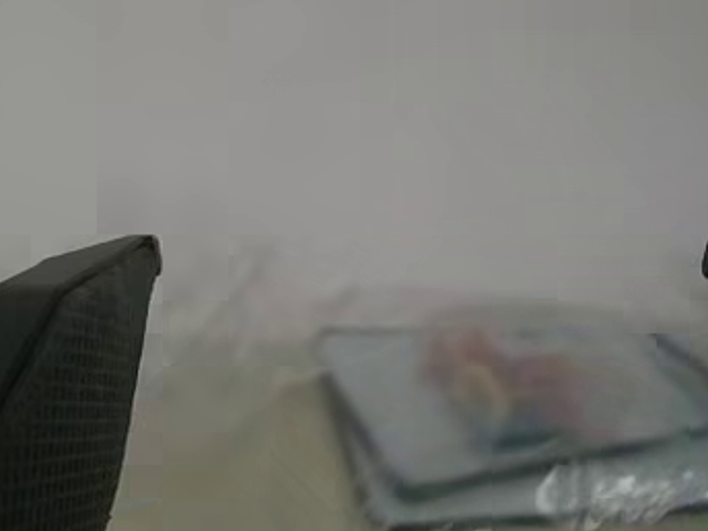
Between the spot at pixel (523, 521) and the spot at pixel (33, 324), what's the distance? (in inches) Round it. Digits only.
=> 19
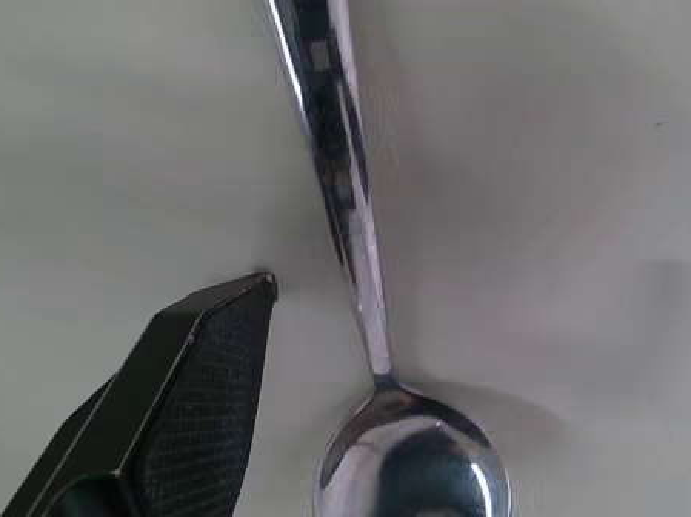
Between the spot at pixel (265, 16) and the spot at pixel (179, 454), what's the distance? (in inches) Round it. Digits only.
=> 2
